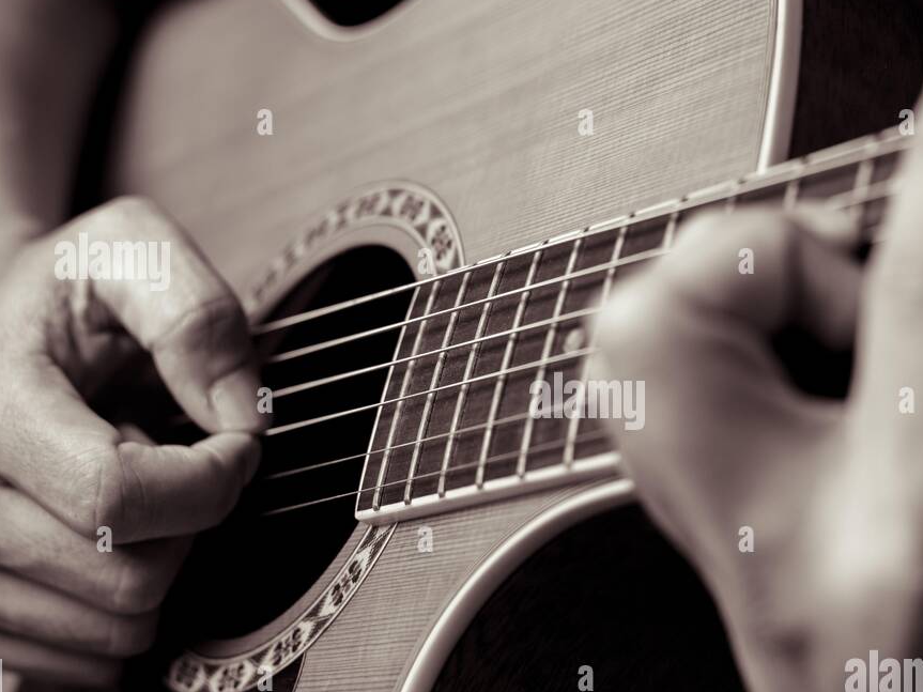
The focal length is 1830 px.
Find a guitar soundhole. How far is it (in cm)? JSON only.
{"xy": [300, 455], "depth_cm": 44.6}
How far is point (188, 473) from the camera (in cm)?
42.3
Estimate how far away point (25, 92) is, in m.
0.57
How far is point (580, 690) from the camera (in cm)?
39.3
